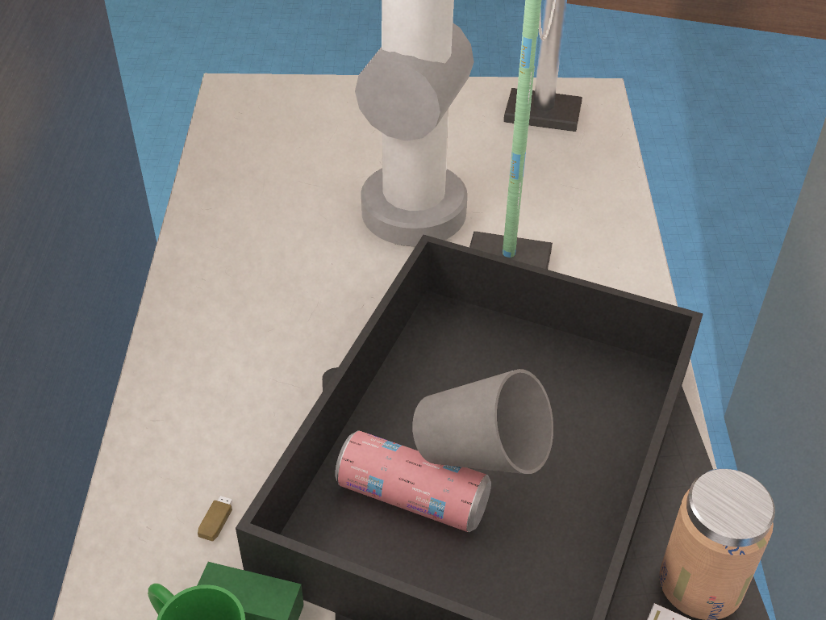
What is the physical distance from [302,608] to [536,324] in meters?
0.40

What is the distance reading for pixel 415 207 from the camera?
3.966 ft

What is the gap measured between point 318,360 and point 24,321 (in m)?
0.33

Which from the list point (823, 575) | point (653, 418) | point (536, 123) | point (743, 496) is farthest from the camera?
point (823, 575)

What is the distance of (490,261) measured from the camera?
109.6cm

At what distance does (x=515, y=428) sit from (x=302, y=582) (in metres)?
0.22

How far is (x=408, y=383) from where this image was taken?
3.500 feet

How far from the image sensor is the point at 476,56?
9.614ft

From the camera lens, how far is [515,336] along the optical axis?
1.11 m

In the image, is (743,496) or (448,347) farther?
(448,347)

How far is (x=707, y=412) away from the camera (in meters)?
2.02

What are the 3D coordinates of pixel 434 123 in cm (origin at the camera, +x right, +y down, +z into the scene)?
(2.2, -19.4, 109.5)

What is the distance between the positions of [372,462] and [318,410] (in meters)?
0.07

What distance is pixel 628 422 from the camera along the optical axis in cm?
103.3

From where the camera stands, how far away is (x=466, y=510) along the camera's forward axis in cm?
90.8

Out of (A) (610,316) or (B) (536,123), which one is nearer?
(A) (610,316)

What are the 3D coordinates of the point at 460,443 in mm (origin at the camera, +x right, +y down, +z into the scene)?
(39, 111, 871)
